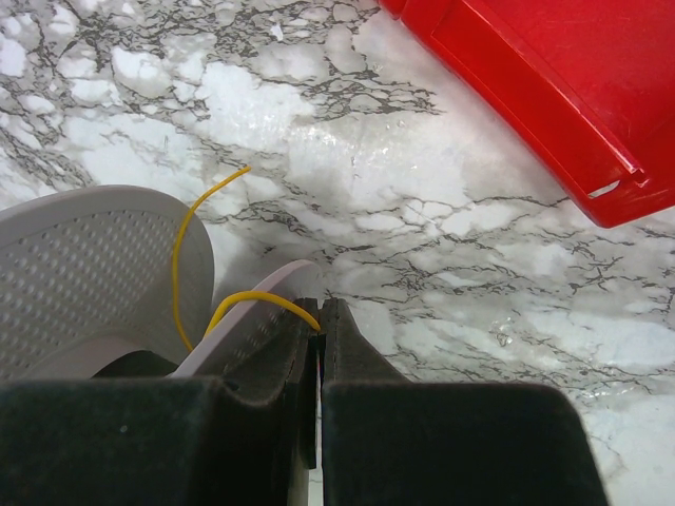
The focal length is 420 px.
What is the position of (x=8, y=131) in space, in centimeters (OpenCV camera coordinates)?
(-21.0, -7.9, 25.9)

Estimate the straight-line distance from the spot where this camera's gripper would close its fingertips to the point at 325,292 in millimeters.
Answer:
80

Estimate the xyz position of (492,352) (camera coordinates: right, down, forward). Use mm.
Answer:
(79, 50, 214)

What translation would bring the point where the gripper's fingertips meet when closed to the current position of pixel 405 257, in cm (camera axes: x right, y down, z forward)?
(4.0, -1.8, 6.6)

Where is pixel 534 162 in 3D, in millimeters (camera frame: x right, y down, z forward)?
(91, -43, 193)

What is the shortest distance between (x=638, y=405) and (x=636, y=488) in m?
0.046

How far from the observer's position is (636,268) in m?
0.191

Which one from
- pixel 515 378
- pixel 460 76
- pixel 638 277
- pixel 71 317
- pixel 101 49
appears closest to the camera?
pixel 71 317

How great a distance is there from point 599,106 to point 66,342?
0.228 m

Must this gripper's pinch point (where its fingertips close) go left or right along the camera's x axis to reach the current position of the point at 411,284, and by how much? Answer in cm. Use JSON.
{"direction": "right", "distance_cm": 4.3}

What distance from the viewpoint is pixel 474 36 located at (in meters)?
0.152

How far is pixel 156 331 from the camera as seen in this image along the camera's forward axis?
0.171m

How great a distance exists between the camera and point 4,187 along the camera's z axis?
0.879 ft

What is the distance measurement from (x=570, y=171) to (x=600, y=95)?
4.8 centimetres

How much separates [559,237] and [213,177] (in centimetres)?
18.3

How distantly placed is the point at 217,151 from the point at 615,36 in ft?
0.643

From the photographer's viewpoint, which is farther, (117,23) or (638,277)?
(117,23)

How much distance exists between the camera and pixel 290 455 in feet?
0.192

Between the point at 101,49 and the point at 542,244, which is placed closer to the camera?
the point at 542,244

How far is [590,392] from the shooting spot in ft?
0.675

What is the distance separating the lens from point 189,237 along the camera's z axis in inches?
6.92

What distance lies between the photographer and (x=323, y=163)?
21.6 centimetres

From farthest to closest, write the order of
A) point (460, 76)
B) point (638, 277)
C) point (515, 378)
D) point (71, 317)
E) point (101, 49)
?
point (101, 49)
point (515, 378)
point (638, 277)
point (460, 76)
point (71, 317)

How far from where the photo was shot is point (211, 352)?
0.092 m

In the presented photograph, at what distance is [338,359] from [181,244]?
0.110 metres

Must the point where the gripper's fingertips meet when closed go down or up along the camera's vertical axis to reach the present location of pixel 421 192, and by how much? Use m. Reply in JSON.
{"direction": "up", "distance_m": 0.051}
